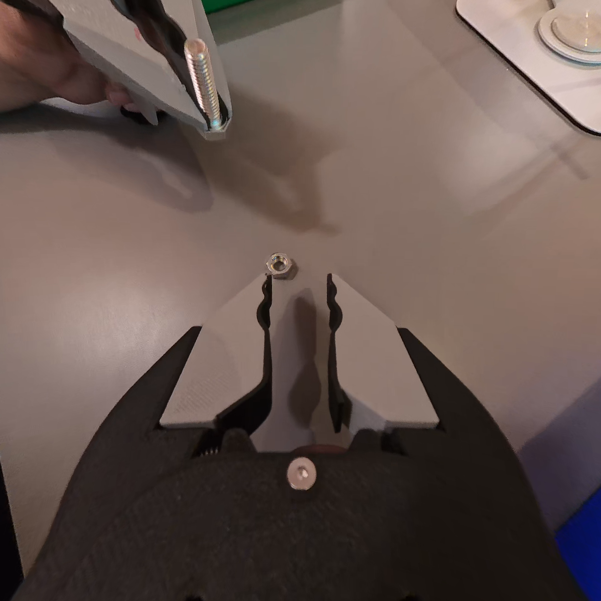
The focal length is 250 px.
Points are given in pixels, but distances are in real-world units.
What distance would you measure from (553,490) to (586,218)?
201mm

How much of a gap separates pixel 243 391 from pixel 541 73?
393 millimetres

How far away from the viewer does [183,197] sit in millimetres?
203

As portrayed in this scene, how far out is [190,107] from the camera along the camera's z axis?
0.12 meters

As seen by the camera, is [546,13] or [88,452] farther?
[546,13]

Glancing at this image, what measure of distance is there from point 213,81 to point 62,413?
20.3 centimetres

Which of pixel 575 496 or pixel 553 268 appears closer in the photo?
pixel 575 496

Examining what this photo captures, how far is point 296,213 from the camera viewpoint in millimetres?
200

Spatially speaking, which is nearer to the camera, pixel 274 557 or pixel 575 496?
pixel 274 557

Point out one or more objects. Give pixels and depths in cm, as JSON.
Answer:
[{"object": "small hex nut", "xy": [280, 266], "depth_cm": 18.6}]

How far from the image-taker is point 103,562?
0.04 metres

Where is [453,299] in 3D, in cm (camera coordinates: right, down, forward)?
(11.0, -0.1, 18.1)

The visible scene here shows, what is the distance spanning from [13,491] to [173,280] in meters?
0.15

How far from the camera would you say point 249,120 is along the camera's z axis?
0.23 metres

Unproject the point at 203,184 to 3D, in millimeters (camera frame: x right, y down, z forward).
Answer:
(-79, -95, 207)

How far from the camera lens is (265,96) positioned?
23.7cm

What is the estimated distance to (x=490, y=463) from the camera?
0.06 metres

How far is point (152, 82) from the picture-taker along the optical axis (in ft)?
0.38
